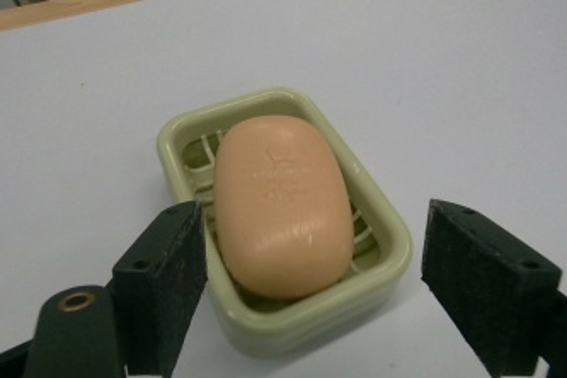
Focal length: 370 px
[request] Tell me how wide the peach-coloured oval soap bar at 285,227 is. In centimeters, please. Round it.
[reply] Around 6cm across.
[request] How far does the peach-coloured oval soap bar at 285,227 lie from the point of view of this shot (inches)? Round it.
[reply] Somewhere near 6in.
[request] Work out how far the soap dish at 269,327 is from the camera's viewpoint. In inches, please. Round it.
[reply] I'd say 5in.
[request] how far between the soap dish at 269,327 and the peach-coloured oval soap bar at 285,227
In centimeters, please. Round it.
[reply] Straight line: 4cm.
